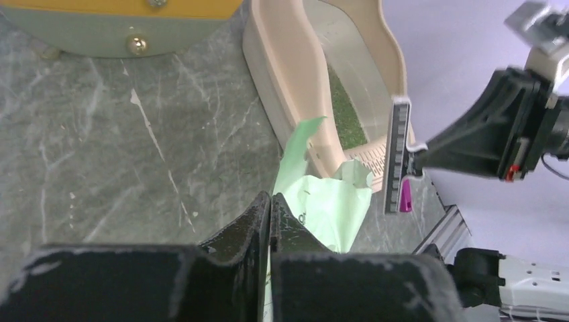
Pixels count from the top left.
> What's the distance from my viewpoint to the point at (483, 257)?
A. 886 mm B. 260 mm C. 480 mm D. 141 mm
C
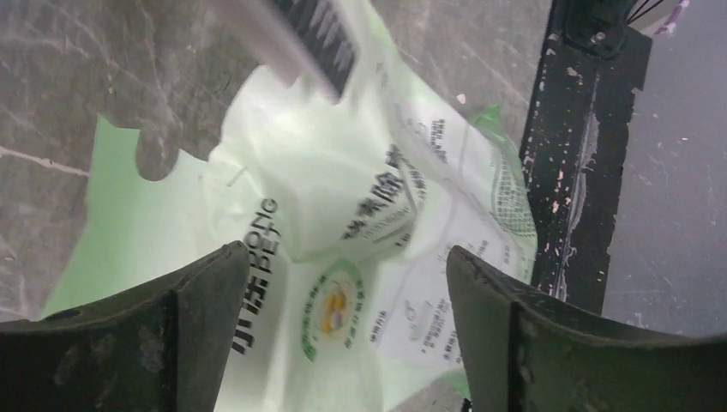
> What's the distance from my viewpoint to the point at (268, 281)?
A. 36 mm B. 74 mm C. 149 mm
C
